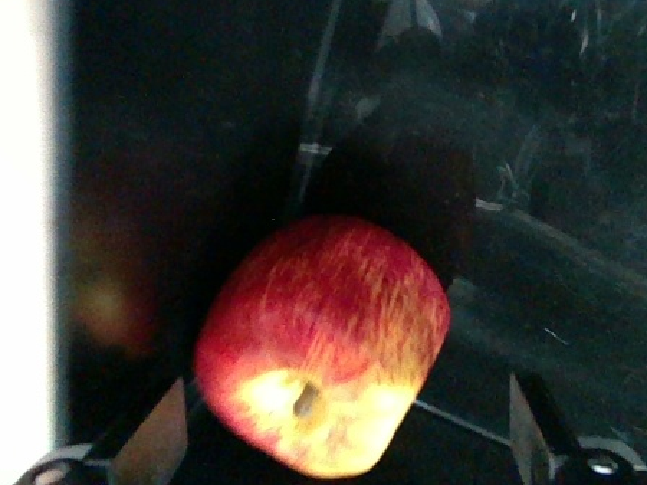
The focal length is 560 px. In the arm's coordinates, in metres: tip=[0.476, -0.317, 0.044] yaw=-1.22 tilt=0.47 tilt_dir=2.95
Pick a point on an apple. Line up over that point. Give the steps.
Apple: at (324, 341)
Where the gripper would land: (350, 386)
Gap right in the image ~ -0.004 m
Gap up in the image ~ 0.023 m
Image right, in the arm's axes = (cos(yaw), sin(yaw)) = (cos(-1.22), sin(-1.22)) = (0.344, -0.939)
Image up, in the arm's axes = (-sin(yaw), cos(yaw)) = (0.939, 0.344)
Move = gap right * image right + gap up * image up = -0.004 * (0.344, -0.939) + 0.023 * (0.939, 0.344) = (0.020, 0.012) m
Goal = tip + move = (0.476, -0.317) + (0.020, 0.012) = (0.496, -0.305) m
Distance to move = sqrt(0.020**2 + 0.012**2) = 0.023 m
Lined up before moving (within 0.02 m)? 0.023 >= 0.02, so no
